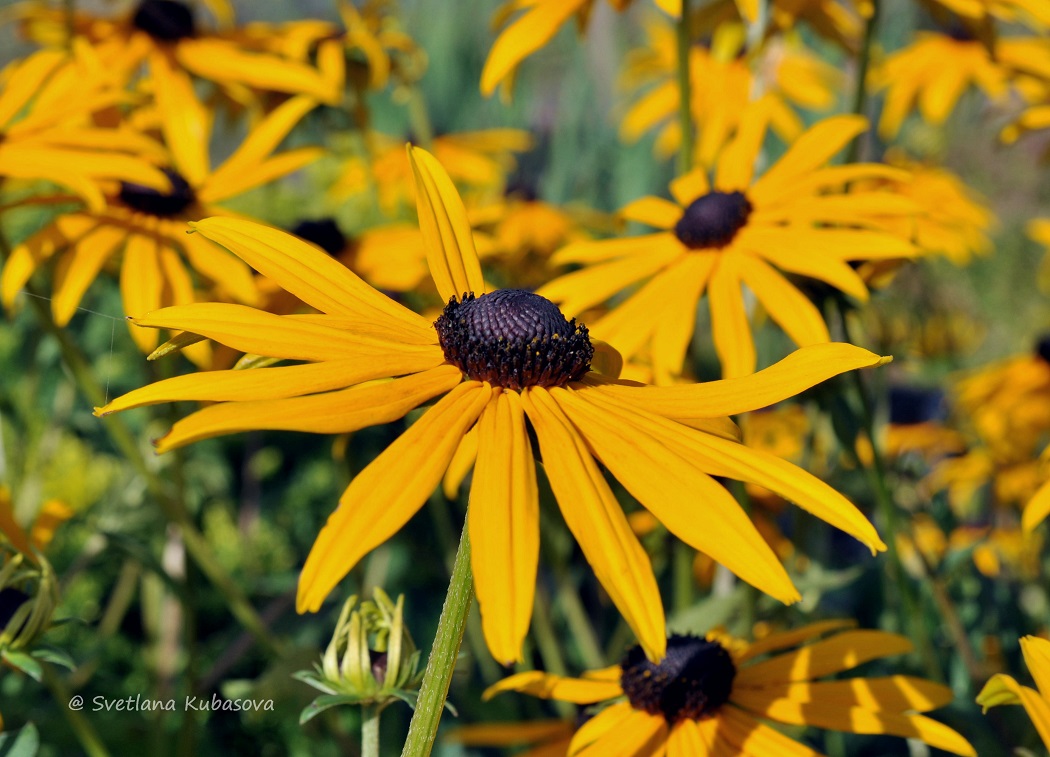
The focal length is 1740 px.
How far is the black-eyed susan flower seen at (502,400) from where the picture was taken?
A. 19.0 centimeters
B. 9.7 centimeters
A

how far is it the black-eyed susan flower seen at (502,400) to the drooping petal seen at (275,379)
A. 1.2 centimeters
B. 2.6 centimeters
B

